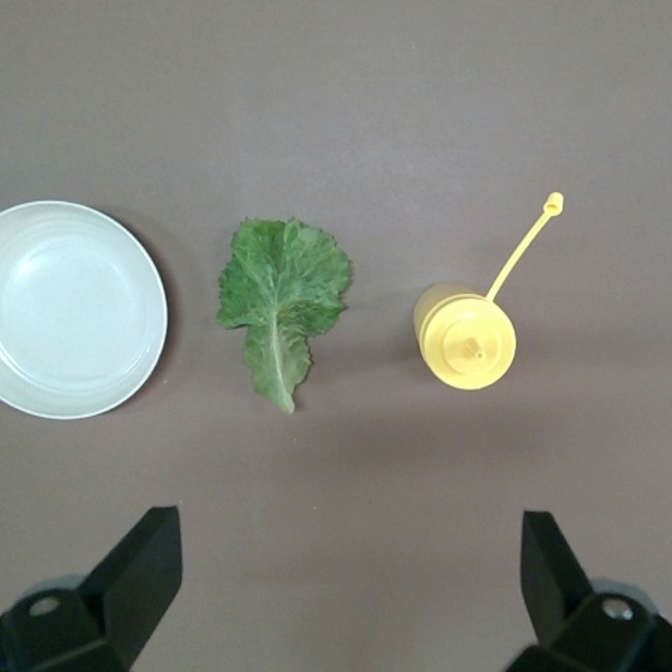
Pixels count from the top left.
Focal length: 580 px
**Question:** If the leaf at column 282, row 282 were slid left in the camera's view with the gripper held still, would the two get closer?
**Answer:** no

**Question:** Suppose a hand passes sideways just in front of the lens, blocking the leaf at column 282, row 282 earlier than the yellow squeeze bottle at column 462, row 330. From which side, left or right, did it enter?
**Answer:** left

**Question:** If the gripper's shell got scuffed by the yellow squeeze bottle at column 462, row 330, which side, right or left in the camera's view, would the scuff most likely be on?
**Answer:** right

